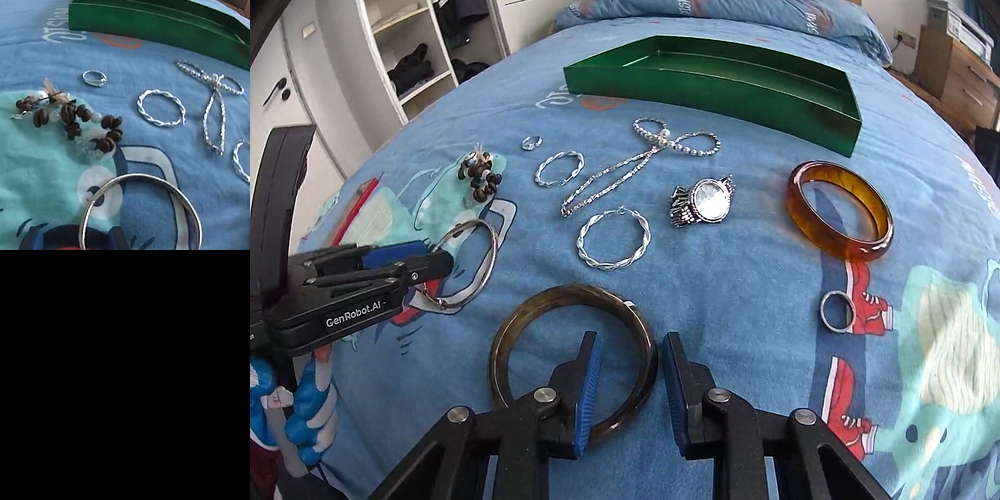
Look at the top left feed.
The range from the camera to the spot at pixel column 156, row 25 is 25.0 centimeters.
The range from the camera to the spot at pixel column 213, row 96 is 20.6 centimeters.
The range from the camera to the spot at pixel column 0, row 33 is 24.1 centimeters.
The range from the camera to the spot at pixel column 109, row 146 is 14.0 centimeters.
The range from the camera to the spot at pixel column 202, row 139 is 16.7 centimeters.
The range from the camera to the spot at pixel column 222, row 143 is 16.4 centimeters.
